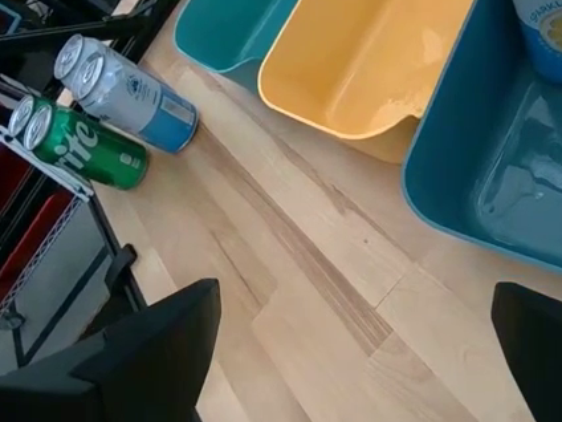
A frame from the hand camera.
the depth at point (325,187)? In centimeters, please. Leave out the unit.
37.0

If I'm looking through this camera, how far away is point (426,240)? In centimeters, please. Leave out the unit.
29.9

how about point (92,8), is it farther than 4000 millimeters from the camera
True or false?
false

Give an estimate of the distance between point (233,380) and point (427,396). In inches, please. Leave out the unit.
6.7

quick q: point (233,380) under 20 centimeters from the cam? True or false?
false

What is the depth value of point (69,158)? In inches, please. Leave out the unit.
19.2

